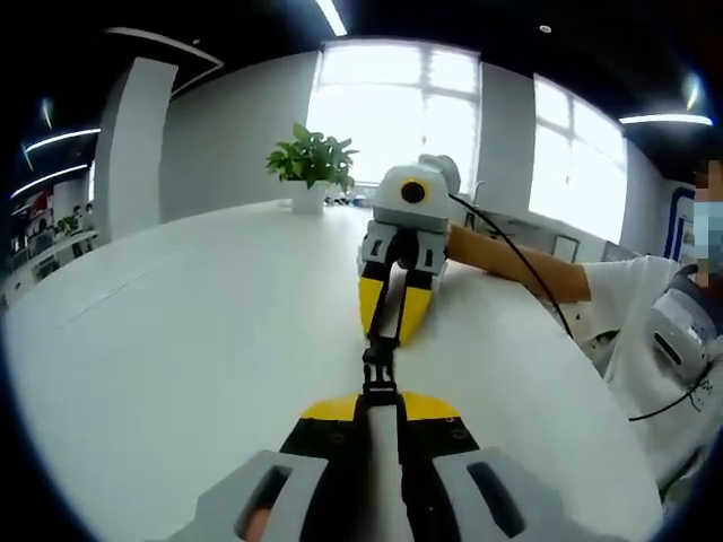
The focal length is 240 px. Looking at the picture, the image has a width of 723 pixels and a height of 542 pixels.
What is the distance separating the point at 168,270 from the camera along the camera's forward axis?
0.862ft

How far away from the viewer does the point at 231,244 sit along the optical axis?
0.403m

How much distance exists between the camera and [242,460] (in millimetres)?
78

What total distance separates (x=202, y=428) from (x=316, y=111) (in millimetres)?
2691

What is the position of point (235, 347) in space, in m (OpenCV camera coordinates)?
(-0.102, 0.048, 0.154)

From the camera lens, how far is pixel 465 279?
1.100 ft

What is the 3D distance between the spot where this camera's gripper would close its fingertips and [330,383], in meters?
0.030

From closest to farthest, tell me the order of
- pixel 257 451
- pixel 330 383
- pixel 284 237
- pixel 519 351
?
pixel 257 451 < pixel 330 383 < pixel 519 351 < pixel 284 237

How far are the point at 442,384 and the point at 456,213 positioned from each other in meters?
2.214

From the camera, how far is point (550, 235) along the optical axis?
1.935 metres

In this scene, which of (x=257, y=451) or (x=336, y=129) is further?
(x=336, y=129)

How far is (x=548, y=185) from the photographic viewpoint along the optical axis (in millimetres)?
1799

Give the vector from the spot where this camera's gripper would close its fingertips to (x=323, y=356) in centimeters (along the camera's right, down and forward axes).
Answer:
(-3.2, 0.1, 3.8)

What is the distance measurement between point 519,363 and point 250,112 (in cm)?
295.3

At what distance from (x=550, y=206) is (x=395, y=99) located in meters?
1.908

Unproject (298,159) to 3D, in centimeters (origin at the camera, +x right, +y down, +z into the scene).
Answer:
(-27.6, -46.7, 78.7)

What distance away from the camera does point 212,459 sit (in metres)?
0.072

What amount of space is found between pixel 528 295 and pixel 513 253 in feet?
0.226

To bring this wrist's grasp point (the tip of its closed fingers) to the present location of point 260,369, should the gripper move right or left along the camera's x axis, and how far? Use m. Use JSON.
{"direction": "left", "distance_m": 0.071}

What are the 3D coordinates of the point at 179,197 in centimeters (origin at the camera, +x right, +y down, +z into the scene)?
(-256.9, -115.3, 225.4)

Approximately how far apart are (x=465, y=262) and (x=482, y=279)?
0.133 ft

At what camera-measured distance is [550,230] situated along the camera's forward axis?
6.299ft

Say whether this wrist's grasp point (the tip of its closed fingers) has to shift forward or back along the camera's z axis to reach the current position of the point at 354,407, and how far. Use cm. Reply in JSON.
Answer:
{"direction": "back", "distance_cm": 3.7}

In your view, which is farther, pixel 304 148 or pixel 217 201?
pixel 217 201

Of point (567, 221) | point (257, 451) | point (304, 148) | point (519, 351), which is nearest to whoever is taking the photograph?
point (257, 451)

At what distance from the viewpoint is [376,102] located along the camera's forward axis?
1.890 meters

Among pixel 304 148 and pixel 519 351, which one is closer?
pixel 519 351
